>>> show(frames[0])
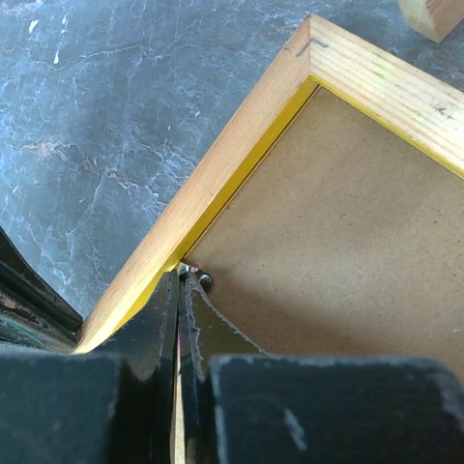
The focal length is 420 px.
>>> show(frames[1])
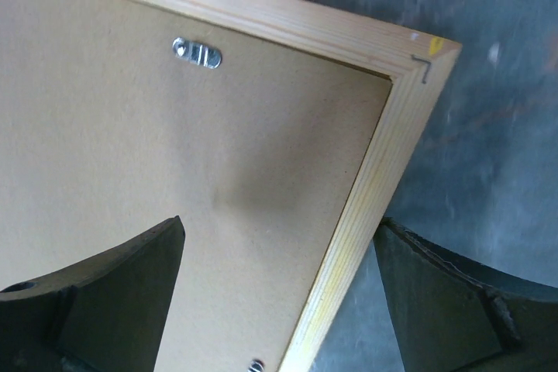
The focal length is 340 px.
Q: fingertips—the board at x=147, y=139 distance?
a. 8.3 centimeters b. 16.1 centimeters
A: a.
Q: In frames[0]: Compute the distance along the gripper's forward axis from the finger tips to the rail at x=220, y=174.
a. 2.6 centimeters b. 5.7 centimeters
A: a.
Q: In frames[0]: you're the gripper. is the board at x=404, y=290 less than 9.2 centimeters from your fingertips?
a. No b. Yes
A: b.
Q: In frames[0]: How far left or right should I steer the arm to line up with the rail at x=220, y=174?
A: Right by 1.4 centimeters.
